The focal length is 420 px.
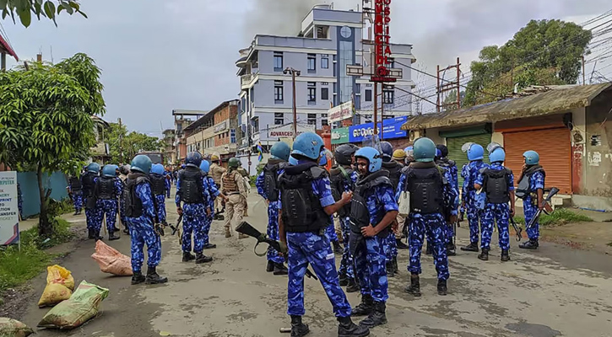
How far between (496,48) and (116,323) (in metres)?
35.1

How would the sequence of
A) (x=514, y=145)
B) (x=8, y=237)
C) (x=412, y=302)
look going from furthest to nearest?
(x=514, y=145) → (x=8, y=237) → (x=412, y=302)

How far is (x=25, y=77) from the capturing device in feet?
27.7

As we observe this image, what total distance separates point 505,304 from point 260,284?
3152mm

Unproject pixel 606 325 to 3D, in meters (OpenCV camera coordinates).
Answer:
(3.05, 1.60, 4.30)

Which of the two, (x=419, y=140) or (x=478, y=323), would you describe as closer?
(x=478, y=323)

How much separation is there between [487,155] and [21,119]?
43.8 feet

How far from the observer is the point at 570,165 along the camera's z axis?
456 inches

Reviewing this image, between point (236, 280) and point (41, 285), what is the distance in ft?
9.42

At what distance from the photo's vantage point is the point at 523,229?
401 inches

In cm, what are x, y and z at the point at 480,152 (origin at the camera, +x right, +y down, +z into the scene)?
(323, -30, 782)

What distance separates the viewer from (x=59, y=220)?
1231 centimetres

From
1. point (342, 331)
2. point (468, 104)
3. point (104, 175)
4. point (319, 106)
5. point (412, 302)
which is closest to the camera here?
point (342, 331)

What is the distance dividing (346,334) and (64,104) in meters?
7.36

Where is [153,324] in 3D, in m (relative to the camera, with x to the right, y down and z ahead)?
(-1.63, 1.67, 4.51)

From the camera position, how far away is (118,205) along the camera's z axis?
34.2ft

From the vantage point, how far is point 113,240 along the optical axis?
10.0 meters

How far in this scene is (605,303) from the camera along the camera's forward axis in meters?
4.96

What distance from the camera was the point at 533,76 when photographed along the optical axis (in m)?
24.7

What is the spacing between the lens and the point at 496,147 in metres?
7.37

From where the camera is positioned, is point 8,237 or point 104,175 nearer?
point 8,237

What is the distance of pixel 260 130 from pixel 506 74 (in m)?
22.9

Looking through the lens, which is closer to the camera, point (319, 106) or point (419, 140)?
point (419, 140)
